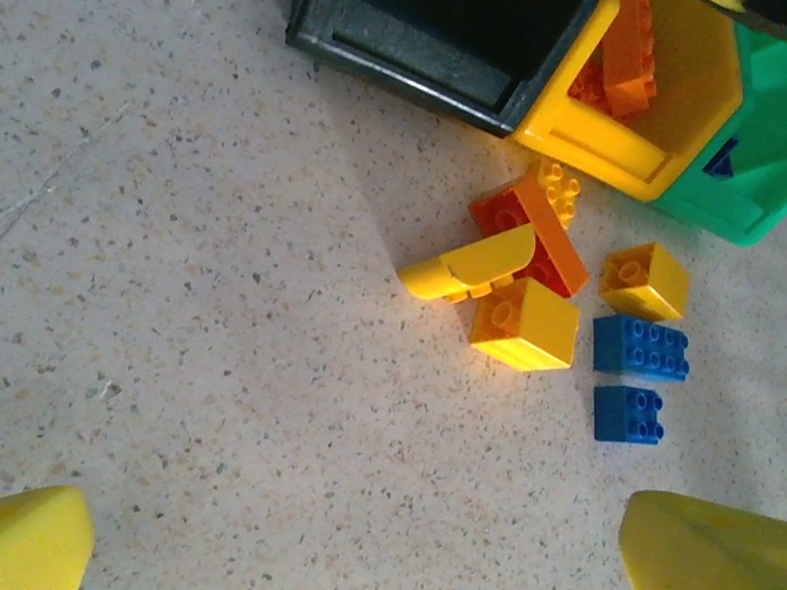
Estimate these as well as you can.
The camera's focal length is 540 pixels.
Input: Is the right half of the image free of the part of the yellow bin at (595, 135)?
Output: no
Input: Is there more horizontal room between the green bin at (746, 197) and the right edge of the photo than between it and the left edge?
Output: no
